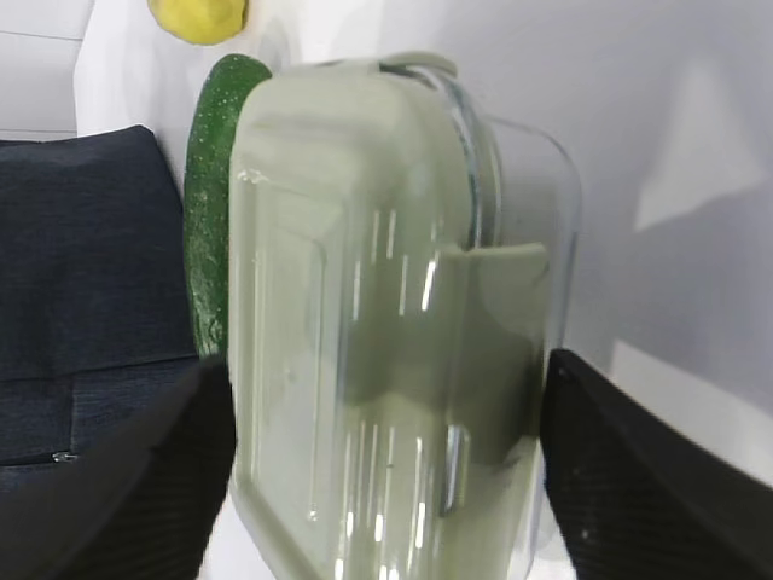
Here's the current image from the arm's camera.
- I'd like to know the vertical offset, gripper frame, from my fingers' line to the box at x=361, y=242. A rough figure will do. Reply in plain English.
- Looking through the wrist camera, the vertical separation between the gripper's forward line and the box at x=361, y=242 is 0.03 metres up.
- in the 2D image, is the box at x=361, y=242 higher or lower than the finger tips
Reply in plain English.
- In the 2D image, the box at x=361, y=242 appears higher than the finger tips.
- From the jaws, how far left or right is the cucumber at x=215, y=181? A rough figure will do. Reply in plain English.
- Measured sideways from the fingers, the position of the cucumber at x=215, y=181 is 0.07 metres to the left.
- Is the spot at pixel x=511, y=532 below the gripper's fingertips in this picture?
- Yes.
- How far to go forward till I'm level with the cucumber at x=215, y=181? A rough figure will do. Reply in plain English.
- In the pointing direction, the distance still to close between the jaws and the cucumber at x=215, y=181 is 0.17 metres.
